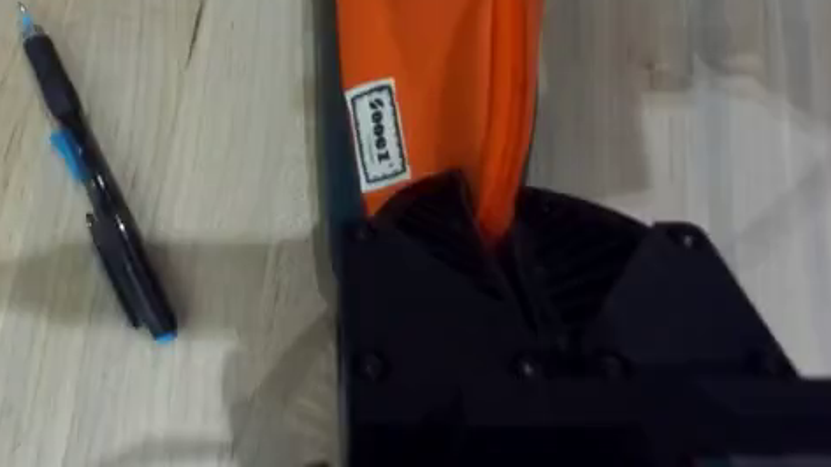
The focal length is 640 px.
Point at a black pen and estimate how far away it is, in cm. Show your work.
Location: (115, 232)
Edges: (20, 4), (159, 342)
Size in pixels = sqrt((159 - 20)^2 + (342 - 4)^2) = 365 px
Real size: about 14.7 cm
Depth = focal length * real size / size in pixels = 640 * 14.7 / 365 = 25.8 cm
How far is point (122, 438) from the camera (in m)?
0.226
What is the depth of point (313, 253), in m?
0.254
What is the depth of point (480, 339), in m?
0.132
